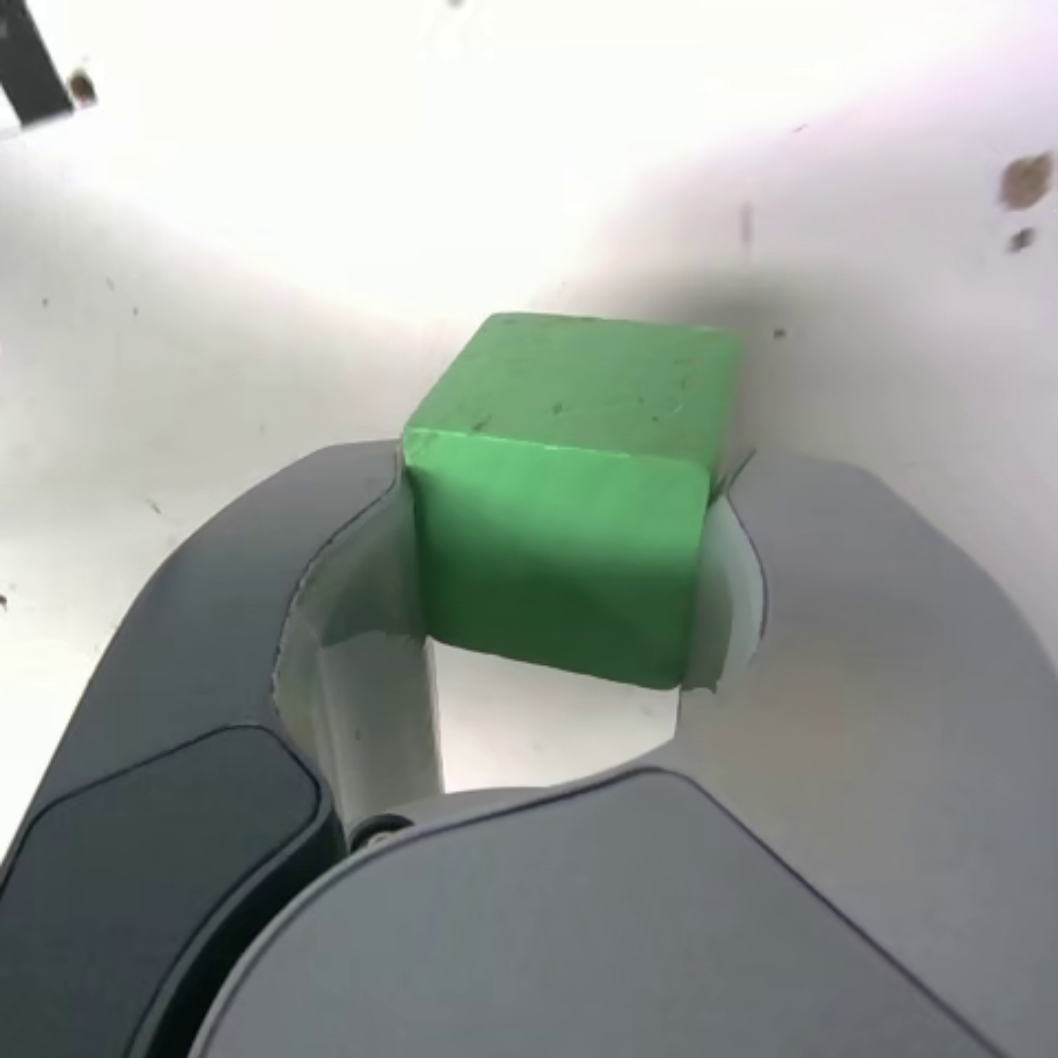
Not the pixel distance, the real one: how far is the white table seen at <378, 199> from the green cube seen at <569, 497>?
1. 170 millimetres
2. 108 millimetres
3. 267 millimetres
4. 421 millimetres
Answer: 1.
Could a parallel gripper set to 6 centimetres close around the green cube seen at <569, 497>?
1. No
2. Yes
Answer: 2.
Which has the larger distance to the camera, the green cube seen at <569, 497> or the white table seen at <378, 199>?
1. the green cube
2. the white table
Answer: 2.
